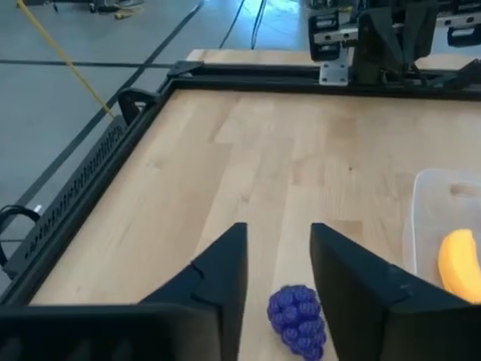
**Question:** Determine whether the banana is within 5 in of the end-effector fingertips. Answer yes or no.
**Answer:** no

